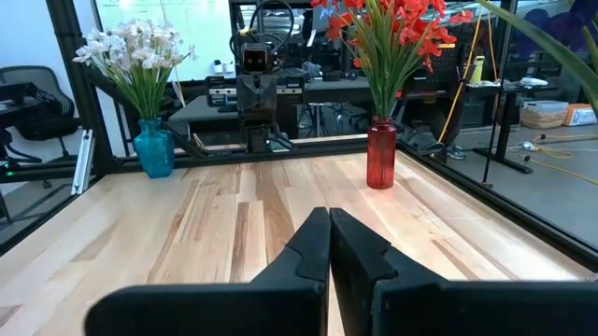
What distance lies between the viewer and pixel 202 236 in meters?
0.444

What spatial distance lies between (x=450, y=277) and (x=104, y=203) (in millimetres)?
588

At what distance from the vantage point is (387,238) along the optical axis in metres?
0.423

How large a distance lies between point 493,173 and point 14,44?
15.370ft

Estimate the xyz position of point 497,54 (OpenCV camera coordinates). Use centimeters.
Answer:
(204.8, -121.4, 319.1)

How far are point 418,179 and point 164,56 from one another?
539mm

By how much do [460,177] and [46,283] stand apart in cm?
65.5

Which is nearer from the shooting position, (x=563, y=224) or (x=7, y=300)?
(x=7, y=300)

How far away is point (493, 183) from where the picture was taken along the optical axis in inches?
105.26

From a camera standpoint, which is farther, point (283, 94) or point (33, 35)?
point (33, 35)

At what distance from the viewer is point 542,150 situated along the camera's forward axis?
336.8cm

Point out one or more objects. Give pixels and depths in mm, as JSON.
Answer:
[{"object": "blue vase", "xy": [153, 148], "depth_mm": 649}]

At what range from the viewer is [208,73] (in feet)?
10.447

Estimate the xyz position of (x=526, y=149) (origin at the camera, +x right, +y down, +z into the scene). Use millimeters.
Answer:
(2523, -215, 3417)

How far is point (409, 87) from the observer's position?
7.543 feet

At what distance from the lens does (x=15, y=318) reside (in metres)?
0.309

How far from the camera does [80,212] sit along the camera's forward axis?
529 millimetres

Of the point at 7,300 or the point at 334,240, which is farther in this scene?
the point at 7,300
